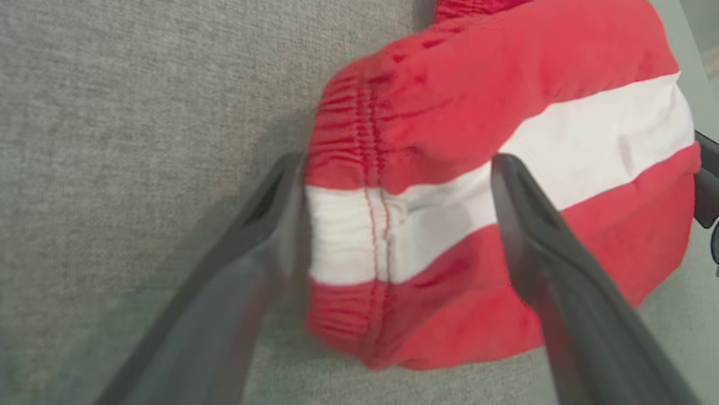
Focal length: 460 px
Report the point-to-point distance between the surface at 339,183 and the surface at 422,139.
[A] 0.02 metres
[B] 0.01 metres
[A]
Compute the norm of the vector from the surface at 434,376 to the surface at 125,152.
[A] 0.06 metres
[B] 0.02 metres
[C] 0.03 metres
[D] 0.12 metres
[D]
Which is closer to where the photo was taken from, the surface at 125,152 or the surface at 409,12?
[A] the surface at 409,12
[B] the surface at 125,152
[B]
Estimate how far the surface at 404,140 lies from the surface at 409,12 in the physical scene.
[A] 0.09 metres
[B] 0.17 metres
[A]
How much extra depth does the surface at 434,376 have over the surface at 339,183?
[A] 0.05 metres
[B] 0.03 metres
[A]
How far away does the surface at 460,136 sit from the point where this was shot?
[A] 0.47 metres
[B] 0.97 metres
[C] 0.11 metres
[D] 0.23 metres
[C]
